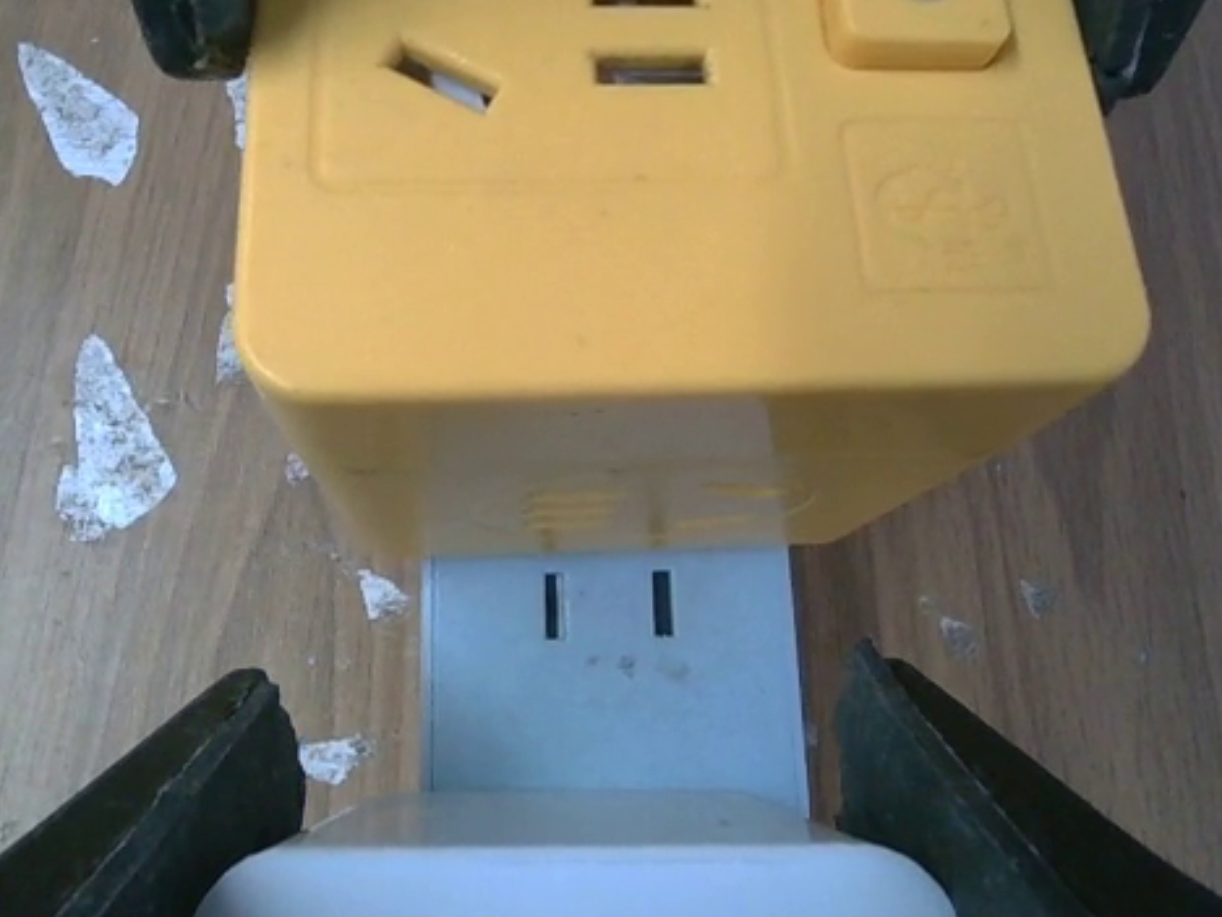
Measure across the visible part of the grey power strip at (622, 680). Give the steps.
True span: about 4.3 cm
Edge pixels: (424, 680), (797, 680)
Apparent span = 797 - 424 = 373 px
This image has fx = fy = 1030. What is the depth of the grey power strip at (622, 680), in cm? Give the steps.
Distance from the camera = focal length * true span / apparent span = 1030 * 4.3 / 373 = 11.9 cm
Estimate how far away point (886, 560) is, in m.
0.162
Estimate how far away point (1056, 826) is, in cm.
6.2
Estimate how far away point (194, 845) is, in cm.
7.1
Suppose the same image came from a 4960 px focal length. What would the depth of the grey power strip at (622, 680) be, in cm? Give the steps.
Distance from the camera = focal length * true span / apparent span = 4960 * 4.3 / 373 = 57.2 cm
